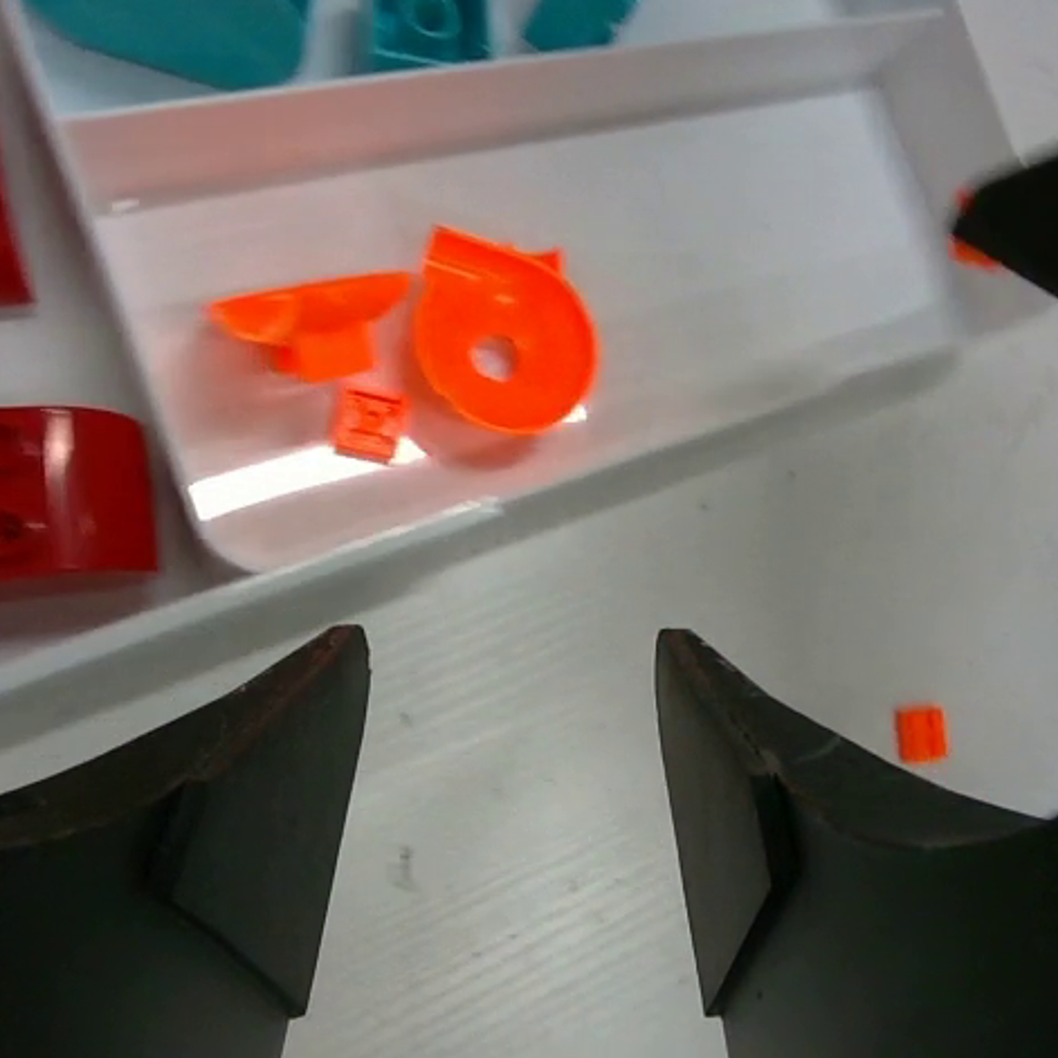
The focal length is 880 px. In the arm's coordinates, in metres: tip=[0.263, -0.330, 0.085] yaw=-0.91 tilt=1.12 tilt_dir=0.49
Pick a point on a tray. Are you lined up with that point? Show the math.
Tray: pixel (733, 203)
Where the gripper would land, going straight down: (429, 675)
Offset right in the picture ≈ 0.089 m
Offset up in the picture ≈ 0.146 m
Picture right, in the arm's axes = (cos(yaw), sin(yaw)) = (cos(-0.91), sin(-0.91)) = (0.614, -0.790)
Picture up, in the arm's axes = (-sin(yaw), cos(yaw)) = (0.790, 0.614)
Move = offset right × picture right + offset up × picture up = 0.089 × (0.614, -0.790) + 0.146 × (0.790, 0.614) = (0.170, 0.019) m
Goal = tip + move = (0.263, -0.330) + (0.170, 0.019) = (0.433, -0.311) m
Length of the move = √(0.170² + 0.019²) = 0.171 m
Lined up (within 0.02 m)? 0.171 ≥ 0.02, so no
